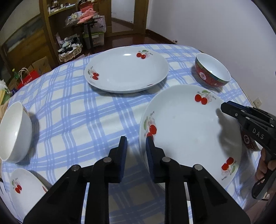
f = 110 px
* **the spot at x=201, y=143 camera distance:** 14 cm
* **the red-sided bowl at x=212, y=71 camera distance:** 23 cm
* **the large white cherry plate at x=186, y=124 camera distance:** 16 cm
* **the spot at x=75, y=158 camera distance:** 13 cm
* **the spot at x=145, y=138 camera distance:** 13 cm
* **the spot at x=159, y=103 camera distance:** 16 cm
